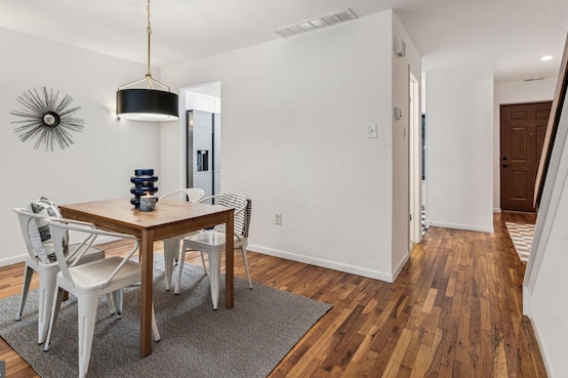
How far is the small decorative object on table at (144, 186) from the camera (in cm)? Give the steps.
Edge pixels: (139, 168), (139, 209)
Real span ≈ 32.5 cm
Span in the image = 209 - 168 = 41 px
Focal length ≈ 320 px
Depth = focal length · real span / span in the image = 320 · 32.5 / 41 = 253.7 cm
